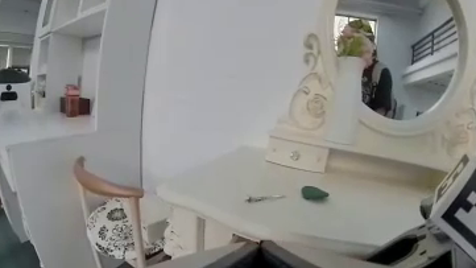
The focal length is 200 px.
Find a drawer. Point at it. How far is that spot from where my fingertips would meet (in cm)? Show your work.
Where the fingertips would meet: pixel (273, 240), depth ≈ 11.0 cm
Drawer: pixel (297, 155), depth ≈ 54.1 cm
Ahead = object depth − fingertip depth = 54.1 − 11.0 = 43.1 cm
Right of the fingertips ≈ 9.6 cm
Down from the fingertips ≈ -3.8 cm
Straight-line distance = √(ahead² + right² + down²) = √(43.1² + 9.6² + (-3.8)²) = 44.3 cm
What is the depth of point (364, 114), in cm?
56.8
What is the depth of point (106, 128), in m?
0.718
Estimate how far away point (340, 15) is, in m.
0.547
